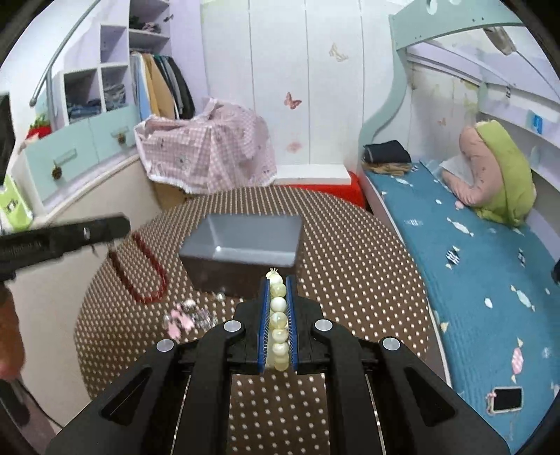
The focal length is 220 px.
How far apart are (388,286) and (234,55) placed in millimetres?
1703

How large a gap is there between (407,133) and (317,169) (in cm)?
80.8

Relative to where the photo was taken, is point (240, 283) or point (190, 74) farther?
point (190, 74)

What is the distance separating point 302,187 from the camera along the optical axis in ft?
4.571

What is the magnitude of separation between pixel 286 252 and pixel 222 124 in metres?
0.846

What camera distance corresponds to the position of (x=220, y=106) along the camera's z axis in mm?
1322

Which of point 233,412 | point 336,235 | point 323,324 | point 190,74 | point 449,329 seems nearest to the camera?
point 323,324

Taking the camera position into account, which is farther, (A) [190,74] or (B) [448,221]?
(A) [190,74]

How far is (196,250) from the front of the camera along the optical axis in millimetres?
273

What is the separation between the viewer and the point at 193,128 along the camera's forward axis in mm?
853

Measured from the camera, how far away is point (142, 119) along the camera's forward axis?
96.0 centimetres

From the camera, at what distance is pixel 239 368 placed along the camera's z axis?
65 mm

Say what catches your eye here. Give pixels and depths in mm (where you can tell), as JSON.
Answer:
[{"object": "box", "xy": [244, 245], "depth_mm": 336}, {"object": "phone", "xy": [507, 399]}, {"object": "blue sheet", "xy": [455, 280], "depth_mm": 547}, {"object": "cream bead bracelet", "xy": [279, 315]}]

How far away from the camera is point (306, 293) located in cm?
26.7

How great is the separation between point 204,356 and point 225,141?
1.026m

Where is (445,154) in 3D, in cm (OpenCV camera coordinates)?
(141.3, -65.6, 131.3)

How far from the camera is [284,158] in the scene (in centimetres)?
162.8

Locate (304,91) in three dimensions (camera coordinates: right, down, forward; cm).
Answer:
(20.0, -101.1, 130.8)
